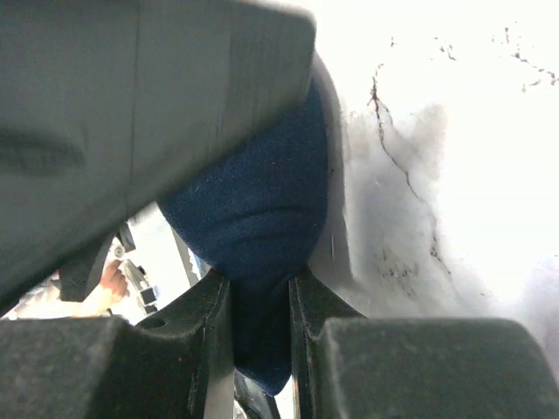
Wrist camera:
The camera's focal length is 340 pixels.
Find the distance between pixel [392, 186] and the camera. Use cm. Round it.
9

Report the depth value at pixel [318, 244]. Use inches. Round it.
5

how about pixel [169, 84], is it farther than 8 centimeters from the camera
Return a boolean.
false

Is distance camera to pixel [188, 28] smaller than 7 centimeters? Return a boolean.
true

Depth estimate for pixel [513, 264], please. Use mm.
72

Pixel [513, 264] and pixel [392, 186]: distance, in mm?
34

